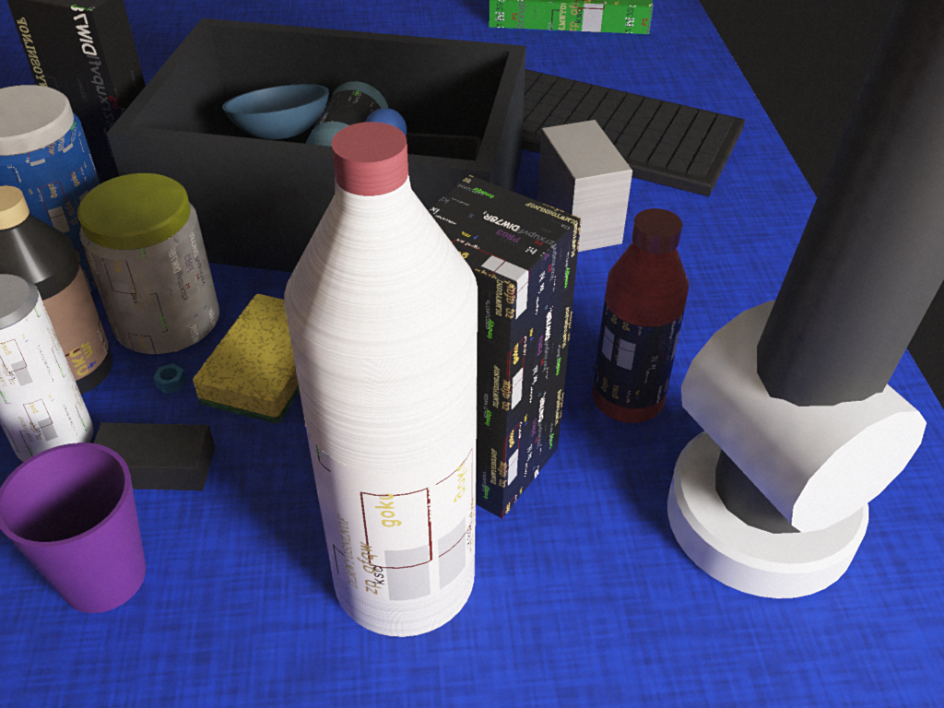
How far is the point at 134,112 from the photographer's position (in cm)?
76.6

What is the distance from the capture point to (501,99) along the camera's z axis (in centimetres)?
78.4

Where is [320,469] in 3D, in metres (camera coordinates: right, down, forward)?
(-0.077, 0.059, 0.490)

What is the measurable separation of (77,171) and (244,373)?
0.205 m

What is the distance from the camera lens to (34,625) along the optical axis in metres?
0.577

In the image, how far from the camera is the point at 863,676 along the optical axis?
1.824ft

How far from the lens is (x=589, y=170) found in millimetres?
788

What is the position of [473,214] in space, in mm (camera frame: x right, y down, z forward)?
(1, -78, 537)

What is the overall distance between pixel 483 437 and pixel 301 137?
0.474 metres

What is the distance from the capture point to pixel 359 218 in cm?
39.4

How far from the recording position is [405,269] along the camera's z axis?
15.83 inches

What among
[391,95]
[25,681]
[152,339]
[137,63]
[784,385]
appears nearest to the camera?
[784,385]

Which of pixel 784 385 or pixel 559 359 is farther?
pixel 559 359

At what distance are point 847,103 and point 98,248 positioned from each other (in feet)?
7.312

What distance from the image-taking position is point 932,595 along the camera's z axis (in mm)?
594

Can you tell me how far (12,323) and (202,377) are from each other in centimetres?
14.3

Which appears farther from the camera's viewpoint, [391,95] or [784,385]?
[391,95]
